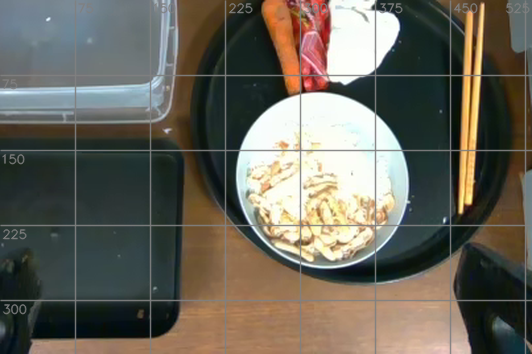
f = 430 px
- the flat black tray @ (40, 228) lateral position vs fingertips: left 0.224 meters
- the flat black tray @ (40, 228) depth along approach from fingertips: 0.279 meters
